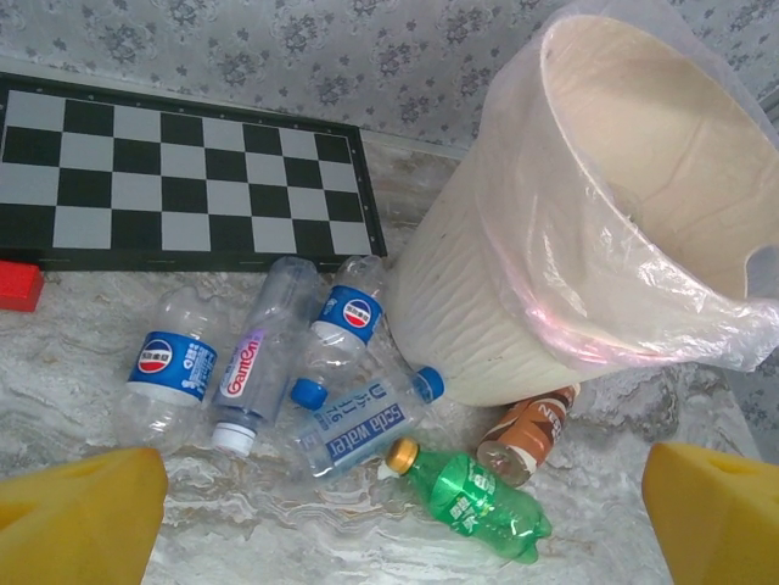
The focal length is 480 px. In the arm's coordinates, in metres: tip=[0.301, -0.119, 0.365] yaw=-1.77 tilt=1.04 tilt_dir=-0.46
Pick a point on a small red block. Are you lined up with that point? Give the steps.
Small red block: at (18, 287)
Going straight down, the gripper lands at: (217, 550)
Offset right in the image: about -0.185 m
Offset up in the image: about 0.173 m
Image right, in the arm's axes = (cos(yaw), sin(yaw)) = (cos(-1.77), sin(-1.77)) = (-0.198, -0.980)
Image up, in the arm's axes = (-sin(yaw), cos(yaw)) = (0.980, -0.198)
Move = offset right * image right + offset up * image up = -0.185 * (-0.198, -0.980) + 0.173 * (0.980, -0.198) = (0.206, 0.147) m
Goal = tip + move = (0.301, -0.119) + (0.206, 0.147) = (0.507, 0.028) m
Distance to move = sqrt(0.206^2 + 0.147^2) = 0.253 m
Lined up (within 0.02 m)? 0.253 >= 0.02, so no
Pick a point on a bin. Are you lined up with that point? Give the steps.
Bin: at (486, 306)
Going straight down, the gripper lands at: (217, 550)
Offset right in the image: about 0.151 m
Offset up in the image: about 0.164 m
Image right, in the arm's axes = (cos(yaw), sin(yaw)) = (cos(-1.77), sin(-1.77)) = (-0.198, -0.980)
Image up, in the arm's axes = (-sin(yaw), cos(yaw)) = (0.980, -0.198)
Move = offset right * image right + offset up * image up = 0.151 * (-0.198, -0.980) + 0.164 * (0.980, -0.198) = (0.131, -0.180) m
Goal = tip + move = (0.301, -0.119) + (0.131, -0.180) = (0.432, -0.299) m
Distance to move = sqrt(0.131^2 + (-0.180)^2) = 0.223 m
Lined up (within 0.02 m)? 0.223 >= 0.02, so no
